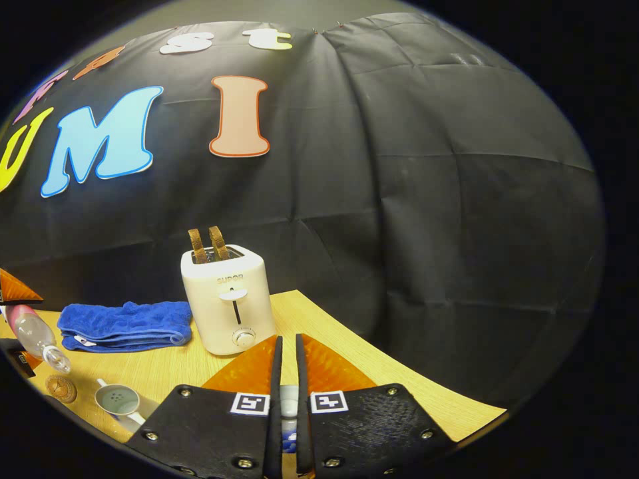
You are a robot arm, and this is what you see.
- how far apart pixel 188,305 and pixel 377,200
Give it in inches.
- Roughly 20.5 in in a straight line.
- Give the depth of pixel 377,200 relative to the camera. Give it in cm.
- Roughly 48.9 cm from the viewpoint.
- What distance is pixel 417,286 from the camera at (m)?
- I'd say 0.429 m.
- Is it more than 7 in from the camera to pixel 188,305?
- yes
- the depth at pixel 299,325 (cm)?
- Estimated at 37.1 cm.
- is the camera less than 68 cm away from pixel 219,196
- yes
